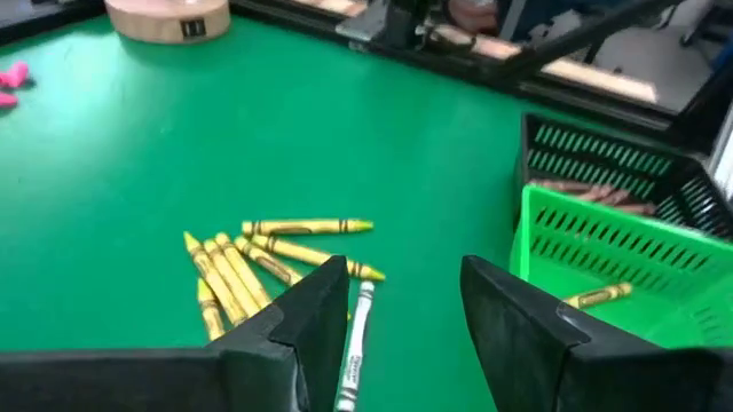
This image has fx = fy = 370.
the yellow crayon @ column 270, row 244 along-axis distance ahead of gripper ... 5.3 in
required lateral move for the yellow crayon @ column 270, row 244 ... left
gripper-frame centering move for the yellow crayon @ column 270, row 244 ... left: 3.1 in; down: 2.1 in
